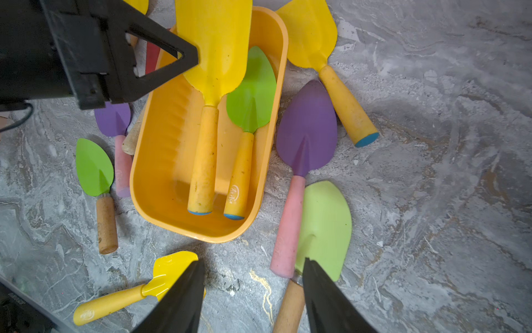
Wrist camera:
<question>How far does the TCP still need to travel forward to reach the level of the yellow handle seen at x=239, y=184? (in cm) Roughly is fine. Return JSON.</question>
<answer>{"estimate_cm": 12}</answer>
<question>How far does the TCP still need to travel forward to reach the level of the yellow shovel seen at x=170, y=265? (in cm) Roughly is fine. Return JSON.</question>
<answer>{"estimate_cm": 11}</answer>
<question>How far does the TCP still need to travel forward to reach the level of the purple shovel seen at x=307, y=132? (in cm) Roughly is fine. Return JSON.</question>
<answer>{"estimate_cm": 17}</answer>
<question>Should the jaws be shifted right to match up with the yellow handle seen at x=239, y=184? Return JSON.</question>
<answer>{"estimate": false}</answer>
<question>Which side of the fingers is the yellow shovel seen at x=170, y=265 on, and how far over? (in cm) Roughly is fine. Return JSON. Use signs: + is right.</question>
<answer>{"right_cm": -12}</answer>
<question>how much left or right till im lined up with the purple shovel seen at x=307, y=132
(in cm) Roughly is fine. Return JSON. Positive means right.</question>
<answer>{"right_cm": 6}</answer>
